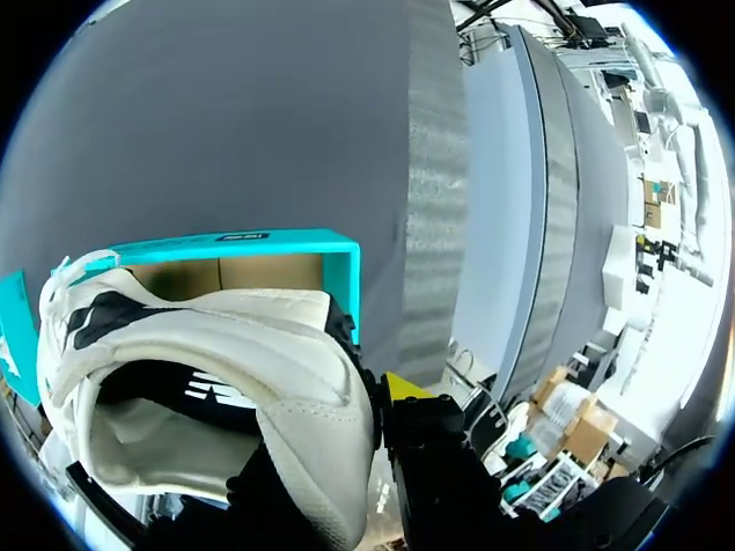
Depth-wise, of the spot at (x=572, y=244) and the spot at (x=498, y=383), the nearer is the spot at (x=572, y=244).
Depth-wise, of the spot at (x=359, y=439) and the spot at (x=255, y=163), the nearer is the spot at (x=359, y=439).
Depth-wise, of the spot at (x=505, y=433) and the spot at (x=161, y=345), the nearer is the spot at (x=161, y=345).
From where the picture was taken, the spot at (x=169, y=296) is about 26.7 cm away.
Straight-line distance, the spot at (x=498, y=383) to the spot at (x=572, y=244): 52.3 cm.
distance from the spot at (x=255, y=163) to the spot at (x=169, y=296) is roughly 22.4 cm
